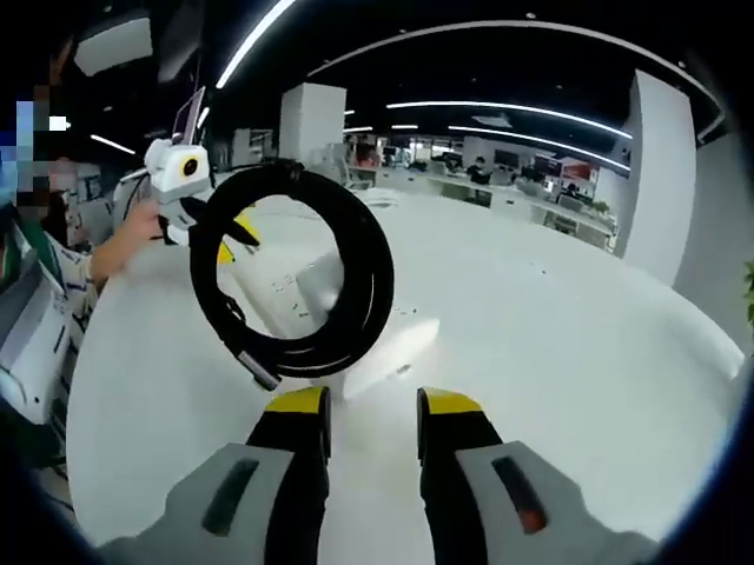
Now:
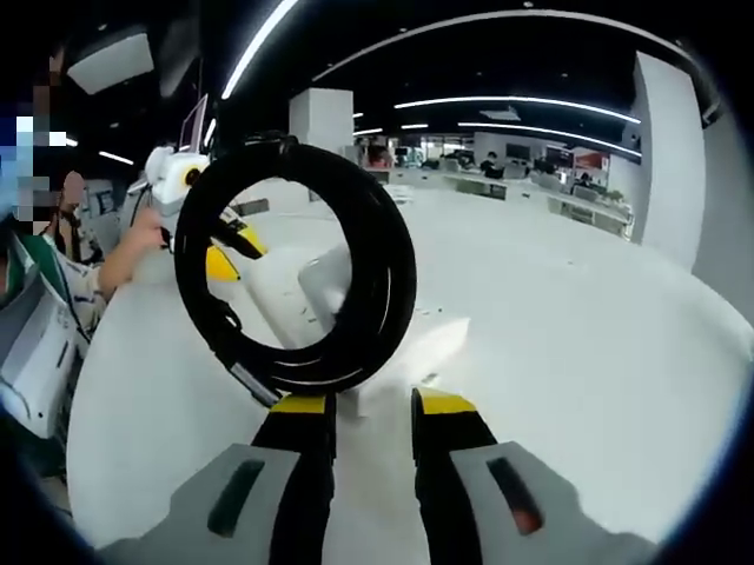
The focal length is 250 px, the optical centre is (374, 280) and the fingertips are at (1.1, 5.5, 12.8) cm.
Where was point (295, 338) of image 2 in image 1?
[288, 332]
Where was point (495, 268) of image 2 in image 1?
[470, 274]
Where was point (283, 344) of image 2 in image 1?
[275, 334]
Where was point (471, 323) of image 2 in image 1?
[442, 323]
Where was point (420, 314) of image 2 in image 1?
[398, 313]
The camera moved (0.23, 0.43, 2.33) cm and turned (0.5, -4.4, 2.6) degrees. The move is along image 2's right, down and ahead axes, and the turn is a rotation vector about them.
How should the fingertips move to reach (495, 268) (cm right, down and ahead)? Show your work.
Match in image 1: (470, 274)
Lens distortion: small
Without the rotation = (470, 274) rotated by (-0.5, 4.4, -2.6) degrees = (492, 271)
Parallax in x = 492 - 495 = -3 px, too small to triangulate
Depth by eye ~ 29.7 cm
Right of the camera ~ 15.7 cm
Down from the camera ~ -1.6 cm
From the fingertips = (right, down, depth) - fingertips = (15.7, -1.6, 29.7) - (1.1, 5.5, 12.8) = (14.6, -7.1, 16.9) cm
Between the fingers? no
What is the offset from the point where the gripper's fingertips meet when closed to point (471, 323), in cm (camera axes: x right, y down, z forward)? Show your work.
Match in image 1: (442, 323)
Lens distortion: small
Without the rotation = (442, 323) rotated by (-0.5, 4.4, -2.6) degrees = (465, 323)
Parallax in x = 465 - 471 = -6 px, too small to triangulate
Depth by eye ~ 19.4 cm
Right of the camera ~ 8.1 cm
Down from the camera ~ 3.5 cm
From the fingertips = (right, down, depth) - fingertips = (8.1, 3.5, 19.4) - (1.1, 5.5, 12.8) = (7.0, -2.0, 6.6) cm
Between the fingers? no
